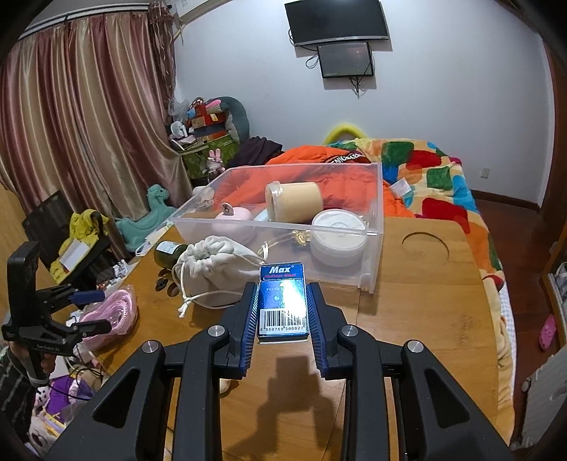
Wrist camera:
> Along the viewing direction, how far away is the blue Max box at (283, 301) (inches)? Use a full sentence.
Relative to the camera, the blue Max box at (283, 301) sits at a depth of 4.4 inches.
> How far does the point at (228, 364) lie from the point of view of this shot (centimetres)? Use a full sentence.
Along the camera's viewing axis, the point at (228, 364) is 6.5 centimetres out.
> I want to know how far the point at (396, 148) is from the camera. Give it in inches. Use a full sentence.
Seen from the camera, the point at (396, 148) lies at a depth of 32.1 inches.
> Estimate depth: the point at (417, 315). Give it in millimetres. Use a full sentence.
Looking through the camera, the point at (417, 315) is about 174 millimetres away.
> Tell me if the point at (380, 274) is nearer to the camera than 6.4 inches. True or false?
false
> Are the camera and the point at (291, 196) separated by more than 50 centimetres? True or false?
false
